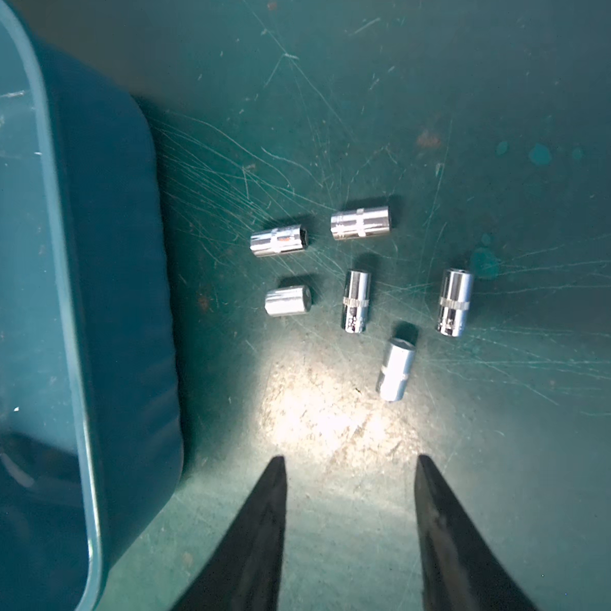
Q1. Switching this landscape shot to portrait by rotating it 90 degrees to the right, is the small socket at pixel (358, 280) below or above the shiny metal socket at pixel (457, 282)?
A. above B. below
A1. A

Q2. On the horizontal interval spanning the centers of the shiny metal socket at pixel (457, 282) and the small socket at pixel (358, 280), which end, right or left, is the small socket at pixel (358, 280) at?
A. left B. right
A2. A

